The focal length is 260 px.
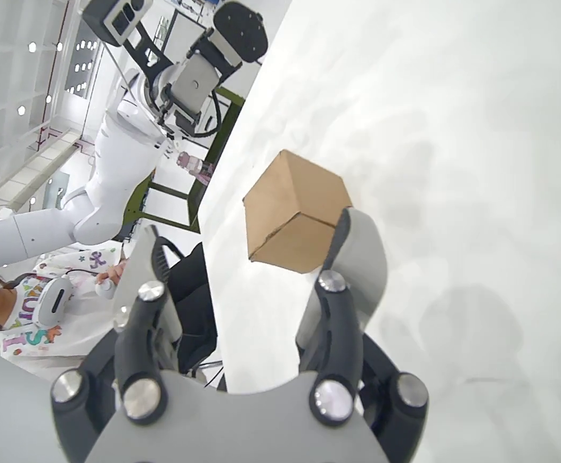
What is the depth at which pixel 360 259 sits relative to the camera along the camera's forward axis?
0.09 m

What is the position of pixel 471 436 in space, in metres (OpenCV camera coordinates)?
(0.111, 0.119, 0.149)

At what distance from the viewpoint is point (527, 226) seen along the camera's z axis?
15.1 centimetres

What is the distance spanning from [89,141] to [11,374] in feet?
21.42

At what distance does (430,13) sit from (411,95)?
0.274 feet

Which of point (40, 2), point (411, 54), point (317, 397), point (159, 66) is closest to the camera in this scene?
point (317, 397)

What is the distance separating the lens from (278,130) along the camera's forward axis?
16.87 inches

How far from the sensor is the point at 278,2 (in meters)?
2.01

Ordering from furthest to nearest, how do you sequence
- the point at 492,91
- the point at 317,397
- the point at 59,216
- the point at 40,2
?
the point at 40,2 → the point at 59,216 → the point at 492,91 → the point at 317,397

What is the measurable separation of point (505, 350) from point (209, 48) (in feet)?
1.11

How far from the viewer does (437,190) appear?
0.656ft

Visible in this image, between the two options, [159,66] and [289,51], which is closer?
[159,66]

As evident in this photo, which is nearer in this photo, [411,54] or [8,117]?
[411,54]

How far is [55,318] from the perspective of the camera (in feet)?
2.21

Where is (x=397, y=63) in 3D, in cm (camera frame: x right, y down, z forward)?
(11.9, -17.0, 25.3)

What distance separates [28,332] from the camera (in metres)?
0.64

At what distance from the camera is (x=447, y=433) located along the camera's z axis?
15.9 centimetres

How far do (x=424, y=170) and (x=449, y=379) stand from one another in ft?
0.49

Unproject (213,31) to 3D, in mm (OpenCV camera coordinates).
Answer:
(-65, -197, 229)

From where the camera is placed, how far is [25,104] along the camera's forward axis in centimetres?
425.1

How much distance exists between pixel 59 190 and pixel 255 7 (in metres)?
5.05

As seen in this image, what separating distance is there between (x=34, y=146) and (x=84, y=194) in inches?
264.80

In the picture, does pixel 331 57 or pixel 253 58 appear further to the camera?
pixel 331 57
